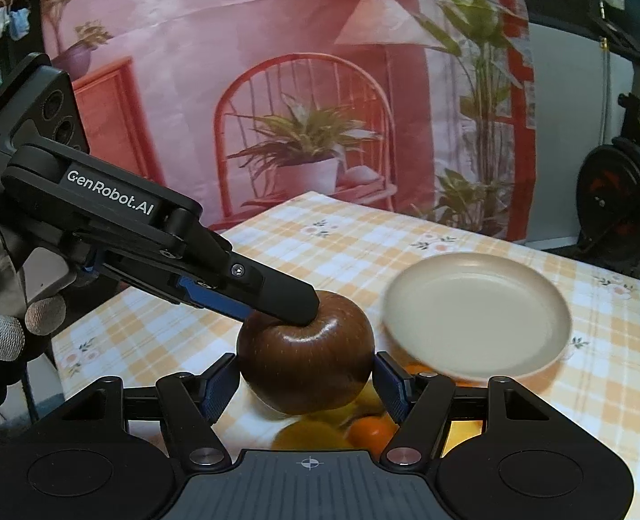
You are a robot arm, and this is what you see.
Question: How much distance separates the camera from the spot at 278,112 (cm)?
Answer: 66.3 cm.

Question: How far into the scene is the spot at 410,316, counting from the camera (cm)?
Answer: 32.5 cm, roughly.

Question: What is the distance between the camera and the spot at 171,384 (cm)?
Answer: Looks like 8.1 cm.

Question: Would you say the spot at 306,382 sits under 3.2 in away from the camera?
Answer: no

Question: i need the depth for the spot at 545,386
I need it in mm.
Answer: Approximately 223 mm.

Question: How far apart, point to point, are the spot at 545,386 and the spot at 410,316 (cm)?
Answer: I get 15.3 cm.

